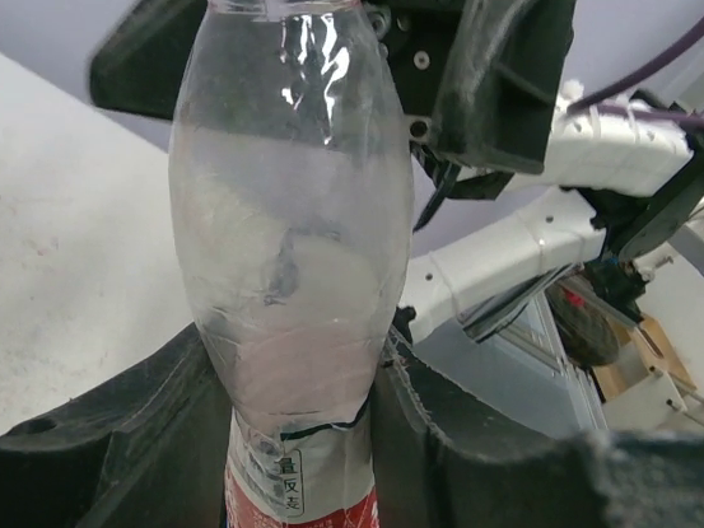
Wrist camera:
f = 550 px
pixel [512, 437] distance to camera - 70 mm
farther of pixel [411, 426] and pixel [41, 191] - Pixel [41, 191]
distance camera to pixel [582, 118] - 375 mm
